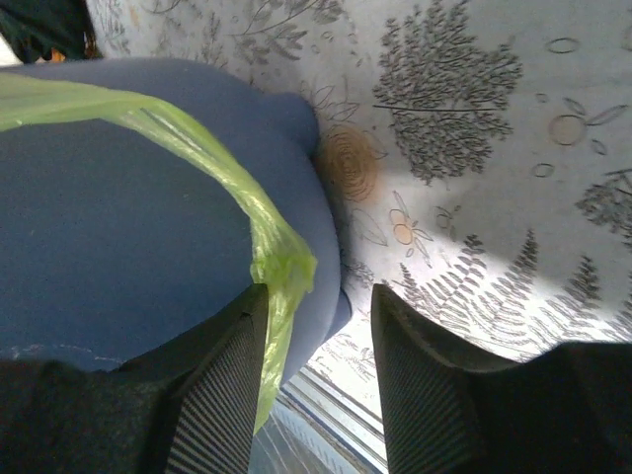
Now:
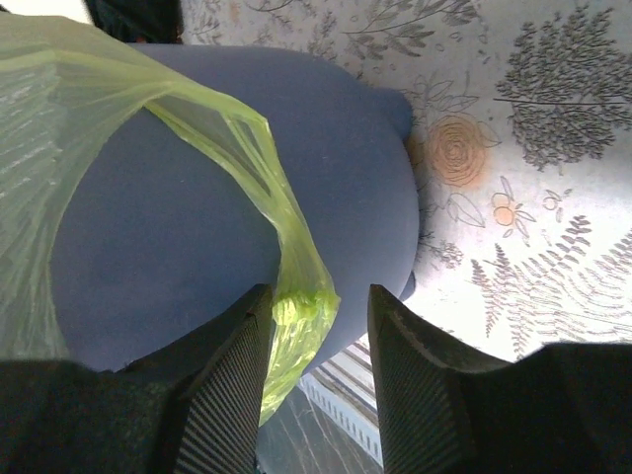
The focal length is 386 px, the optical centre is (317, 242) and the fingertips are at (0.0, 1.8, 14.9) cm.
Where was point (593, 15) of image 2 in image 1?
[450, 7]
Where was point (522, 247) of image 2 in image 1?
[425, 267]
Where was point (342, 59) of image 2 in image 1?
[233, 65]
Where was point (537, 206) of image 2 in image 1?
[432, 224]
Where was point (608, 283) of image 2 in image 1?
[509, 309]
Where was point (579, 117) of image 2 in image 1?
[455, 125]
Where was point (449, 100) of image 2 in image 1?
[333, 107]
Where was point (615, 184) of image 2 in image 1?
[499, 200]
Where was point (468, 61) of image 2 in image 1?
[343, 64]
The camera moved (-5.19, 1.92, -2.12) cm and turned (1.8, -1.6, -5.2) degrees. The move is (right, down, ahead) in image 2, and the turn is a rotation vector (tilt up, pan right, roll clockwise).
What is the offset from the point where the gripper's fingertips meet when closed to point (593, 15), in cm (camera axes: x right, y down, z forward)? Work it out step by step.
Match in image 1: (450, 7)
Lens distortion: small
With the camera's turn undone = (450, 7) rotated by (-1.8, 1.6, 5.2) degrees = (480, 34)
Shift in x = 480 − 593 = -113 px
Pixels from centre = 480 − 317 = 163 px
Depth = (focal length × move right − pixels from centre × move ahead) ÷ shift = (386 × (-5.19) − 163 × (-2.12)) ÷ (-113) = (-2003.34 − (-345.56)) ÷ (-113) = -1657.78 ÷ (-113) = 14.7 cm
Right of the camera ≈ 10.7 cm
Down from the camera ≈ -8.8 cm
Offset = (right, down, depth) − fingertips = (10.7, -8.8, 14.7) − (0.0, 1.8, 14.9) = (10.7, -10.6, -0.2) cm
Is that point where the fingertips would close? no
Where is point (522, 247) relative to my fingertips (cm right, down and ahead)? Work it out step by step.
Match in image 1: (425, 267)
Lens distortion: small
With the camera's turn undone = (425, 267) rotated by (-1.8, 1.6, 5.2) degrees = (434, 290)
Shift in x = 434 − 522 = -88 px
Pixels from centre = 434 − 317 = 117 px
Depth = (focal length × move right − pixels from centre × move ahead) ÷ shift = (386 × (-5.19) − 117 × (-2.12)) ÷ (-88) = (-2003.34 − (-248.04)) ÷ (-88) = -1755.3 ÷ (-88) = 19.9 cm
Right of the camera = (x − centre x) × depth ÷ focal length = (522 − 317) × 19.9 ÷ 386 = 10.6 cm
Down from the camera = (y − centre y) × depth ÷ focal length = (247 − 242) × 19.9 ÷ 386 = 0.3 cm
Offset = (right, down, depth) − fingertips = (10.6, 0.3, 19.9) − (0.0, 1.8, 14.9) = (10.6, -1.5, 5.0) cm
Is that point where the fingertips would close? no
